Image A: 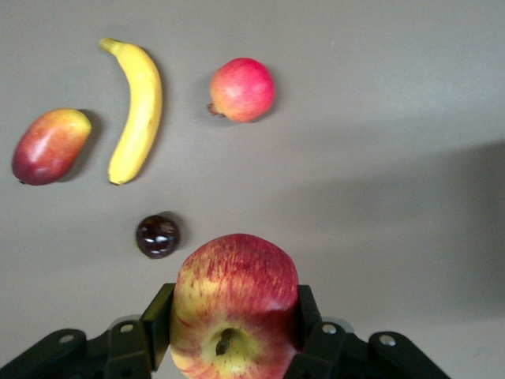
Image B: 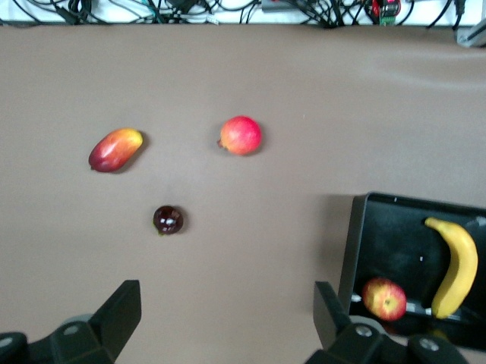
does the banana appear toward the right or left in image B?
Right.
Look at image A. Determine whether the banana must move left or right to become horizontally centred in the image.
Right.
